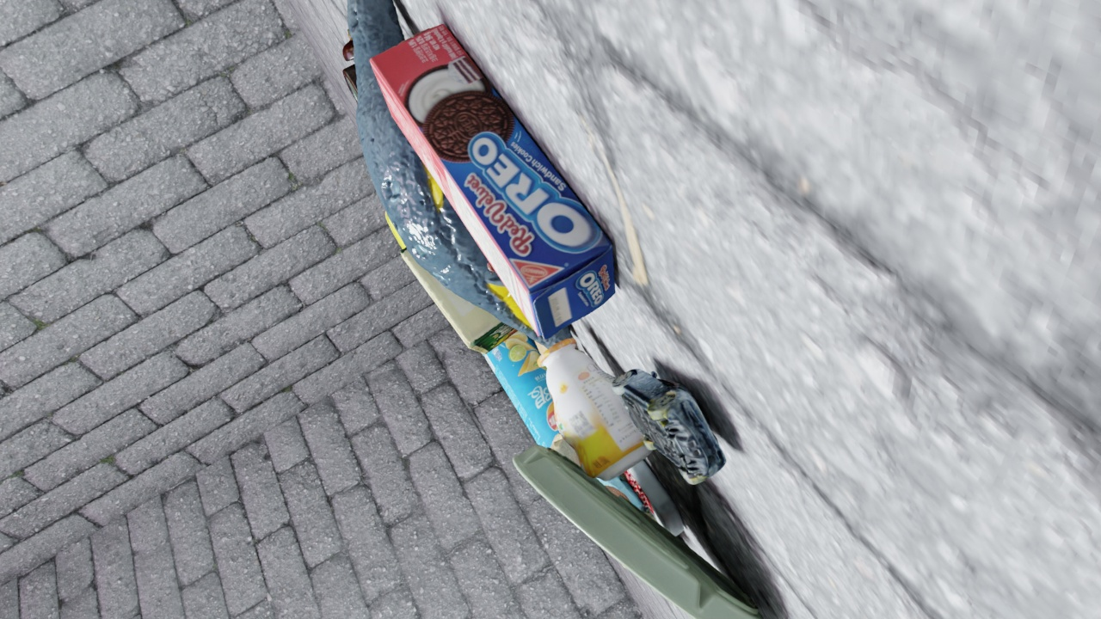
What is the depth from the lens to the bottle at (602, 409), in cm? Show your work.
Opposite edges: (552, 345), (621, 473)
Real size across the line of sight ~ 11.2 cm
Apparent size = sqrt((621 - 552)**2 + (473 - 345)**2) = 145 px
Focal length ~ 790 px
Distance = focal length * real size / apparent size = 790 * 11.2 / 145 = 61.0 cm
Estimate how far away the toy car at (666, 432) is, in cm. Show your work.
Opposite edges: (633, 369), (707, 479)
Real size across the line of sight ~ 7.5 cm
Apparent size = sqrt((707 - 633)**2 + (479 - 369)**2) = 133 px
Distance = focal length * real size / apparent size = 790 * 7.5 / 133 = 44.5 cm
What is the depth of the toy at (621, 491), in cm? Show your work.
Opposite edges: (607, 480), (643, 511)
Real size across the line of sight ~ 5.6 cm
Apparent size = sqrt((643 - 607)**2 + (511 - 480)**2) = 48 px
Distance = focal length * real size / apparent size = 790 * 5.6 / 48 = 92.2 cm
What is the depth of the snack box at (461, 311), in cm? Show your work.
Opposite edges: (401, 254), (511, 334)
Real size across the line of sight ~ 14.5 cm
Apparent size = sqrt((511 - 401)**2 + (334 - 254)**2) = 136 px
Distance = focal length * real size / apparent size = 790 * 14.5 / 136 = 84.2 cm
